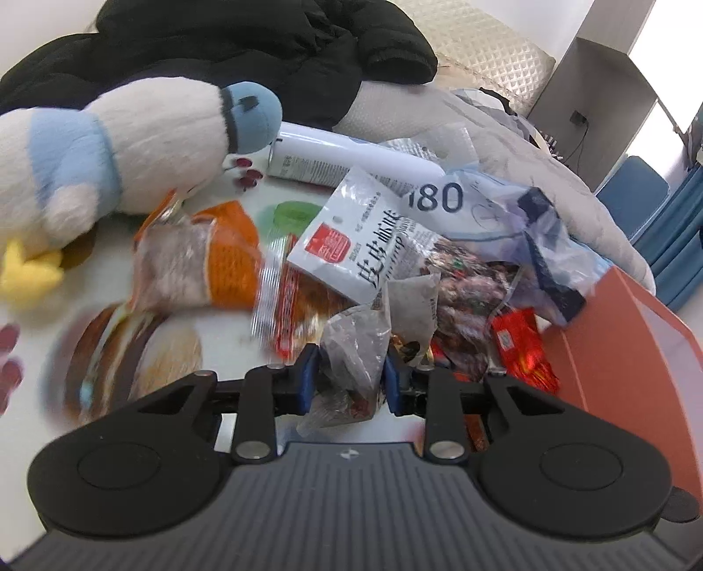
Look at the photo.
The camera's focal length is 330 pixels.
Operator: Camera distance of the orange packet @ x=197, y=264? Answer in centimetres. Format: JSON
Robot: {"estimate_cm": 18.4}
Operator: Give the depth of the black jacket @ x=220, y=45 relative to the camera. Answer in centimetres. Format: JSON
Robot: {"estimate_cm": 31.3}
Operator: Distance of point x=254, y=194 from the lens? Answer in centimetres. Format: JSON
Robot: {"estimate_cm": 29.8}
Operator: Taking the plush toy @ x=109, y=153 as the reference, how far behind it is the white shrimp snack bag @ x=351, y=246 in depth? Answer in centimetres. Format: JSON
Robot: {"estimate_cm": 7.2}
